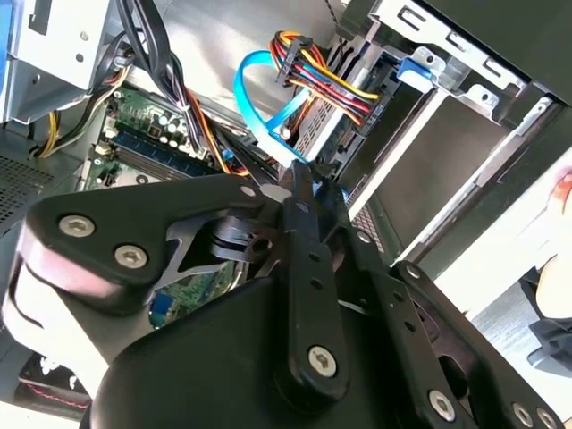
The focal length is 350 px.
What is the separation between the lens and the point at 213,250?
0.106 meters

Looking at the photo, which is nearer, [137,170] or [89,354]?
[89,354]

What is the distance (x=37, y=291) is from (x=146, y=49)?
199mm

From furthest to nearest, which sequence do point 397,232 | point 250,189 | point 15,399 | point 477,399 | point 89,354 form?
point 15,399 → point 397,232 → point 250,189 → point 477,399 → point 89,354

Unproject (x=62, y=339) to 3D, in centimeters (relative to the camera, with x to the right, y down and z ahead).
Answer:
(-4.5, 2.5, 7.0)

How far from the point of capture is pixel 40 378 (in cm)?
30.0

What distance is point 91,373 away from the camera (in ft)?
0.214

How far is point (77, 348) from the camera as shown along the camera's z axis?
67 mm

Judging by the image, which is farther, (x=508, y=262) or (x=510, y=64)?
(x=508, y=262)

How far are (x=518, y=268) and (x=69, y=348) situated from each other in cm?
50.7

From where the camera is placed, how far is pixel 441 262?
0.208 meters

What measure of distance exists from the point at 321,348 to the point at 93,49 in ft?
0.528

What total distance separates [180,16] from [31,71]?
0.151 metres

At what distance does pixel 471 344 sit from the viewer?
0.308ft

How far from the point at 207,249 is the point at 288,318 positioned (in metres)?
0.044

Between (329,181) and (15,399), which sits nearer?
(329,181)

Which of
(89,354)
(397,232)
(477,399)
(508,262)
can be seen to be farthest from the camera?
(508,262)

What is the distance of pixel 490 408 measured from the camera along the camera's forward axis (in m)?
0.080

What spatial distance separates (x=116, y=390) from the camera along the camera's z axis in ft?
0.171

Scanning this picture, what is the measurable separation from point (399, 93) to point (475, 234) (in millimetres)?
90

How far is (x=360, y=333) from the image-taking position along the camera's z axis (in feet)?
0.280

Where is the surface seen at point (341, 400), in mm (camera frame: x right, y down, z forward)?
(11, 35, 66)

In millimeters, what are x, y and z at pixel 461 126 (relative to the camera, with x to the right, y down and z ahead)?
(121, -59, 241)
